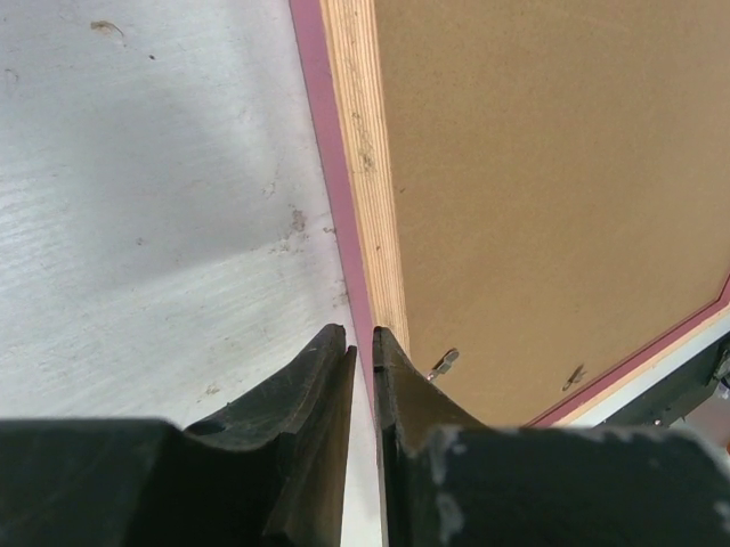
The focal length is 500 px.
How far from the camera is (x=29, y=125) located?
0.120m

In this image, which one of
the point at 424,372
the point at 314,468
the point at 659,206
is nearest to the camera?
the point at 314,468

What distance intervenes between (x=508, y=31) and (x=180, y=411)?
7.17 inches

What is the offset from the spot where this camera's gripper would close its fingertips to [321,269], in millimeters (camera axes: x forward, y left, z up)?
(40, 15, 20)

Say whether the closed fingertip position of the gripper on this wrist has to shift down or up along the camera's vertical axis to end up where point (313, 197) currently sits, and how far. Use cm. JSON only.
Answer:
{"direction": "up", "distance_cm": 4.5}

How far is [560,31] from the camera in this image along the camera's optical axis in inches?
6.93

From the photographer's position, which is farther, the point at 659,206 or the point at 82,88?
the point at 659,206

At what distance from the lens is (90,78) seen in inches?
4.78

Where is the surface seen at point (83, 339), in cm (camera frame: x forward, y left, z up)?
(15.5, 8.8, -2.1)

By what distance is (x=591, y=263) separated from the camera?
0.270 meters

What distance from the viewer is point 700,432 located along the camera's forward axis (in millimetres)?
694

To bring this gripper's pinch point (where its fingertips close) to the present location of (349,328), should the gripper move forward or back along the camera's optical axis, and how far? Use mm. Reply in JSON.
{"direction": "forward", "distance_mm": 66}

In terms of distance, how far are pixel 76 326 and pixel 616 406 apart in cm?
44.7

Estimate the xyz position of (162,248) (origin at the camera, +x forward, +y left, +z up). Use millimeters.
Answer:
(154, 62, 8)

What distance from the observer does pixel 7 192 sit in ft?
0.411

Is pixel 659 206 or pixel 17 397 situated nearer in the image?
pixel 17 397

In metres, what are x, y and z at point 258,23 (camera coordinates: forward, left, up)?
(0.134, 0.029, 0.067)

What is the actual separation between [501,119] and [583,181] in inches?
2.70

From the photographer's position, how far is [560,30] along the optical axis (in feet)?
0.576

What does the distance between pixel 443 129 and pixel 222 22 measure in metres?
0.080

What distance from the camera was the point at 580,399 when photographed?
0.362 m

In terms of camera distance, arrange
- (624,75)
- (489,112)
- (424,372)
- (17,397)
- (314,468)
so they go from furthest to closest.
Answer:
(424,372) > (624,75) > (489,112) > (17,397) > (314,468)

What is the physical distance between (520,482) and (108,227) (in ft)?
0.463

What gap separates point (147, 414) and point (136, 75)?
0.392 ft

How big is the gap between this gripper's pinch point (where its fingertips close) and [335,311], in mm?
57

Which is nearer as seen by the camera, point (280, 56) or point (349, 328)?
point (280, 56)

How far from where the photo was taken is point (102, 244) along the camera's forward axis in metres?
0.143
